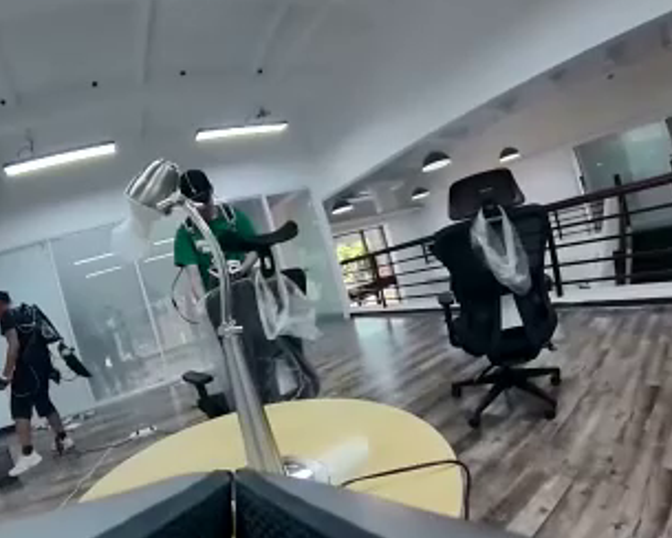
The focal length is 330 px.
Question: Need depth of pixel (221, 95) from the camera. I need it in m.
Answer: 4.15 m

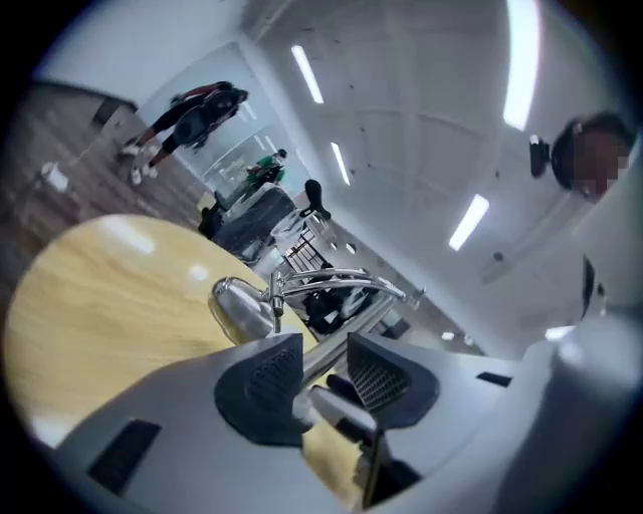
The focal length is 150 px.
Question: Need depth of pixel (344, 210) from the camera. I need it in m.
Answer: 4.77 m

